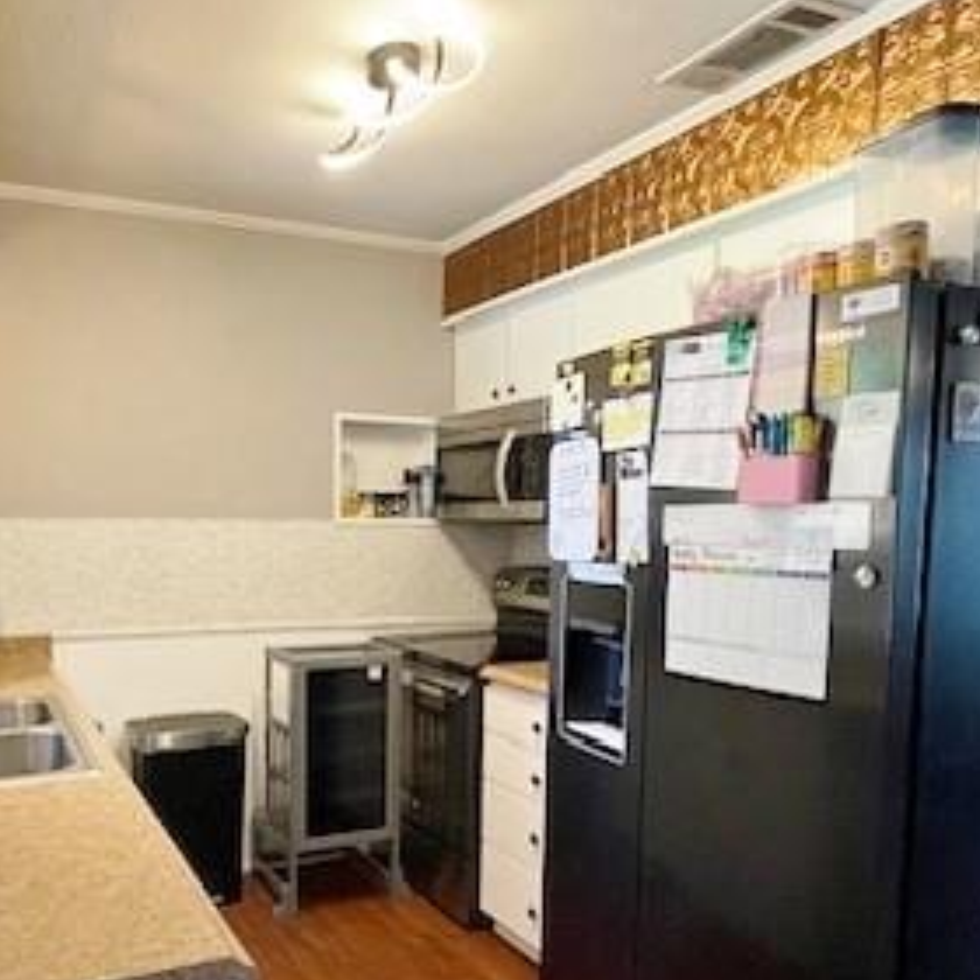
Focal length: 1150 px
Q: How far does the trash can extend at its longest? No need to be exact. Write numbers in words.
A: two feet
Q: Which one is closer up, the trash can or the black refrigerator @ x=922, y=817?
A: the black refrigerator
